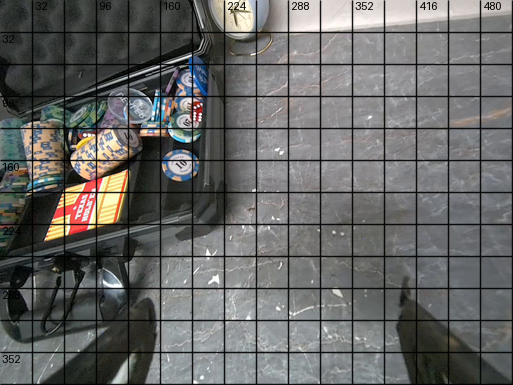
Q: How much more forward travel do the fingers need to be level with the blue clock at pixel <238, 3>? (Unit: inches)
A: 13.6 inches
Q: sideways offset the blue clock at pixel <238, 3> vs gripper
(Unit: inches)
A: 2.6 inches left
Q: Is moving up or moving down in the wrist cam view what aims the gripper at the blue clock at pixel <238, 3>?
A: Up
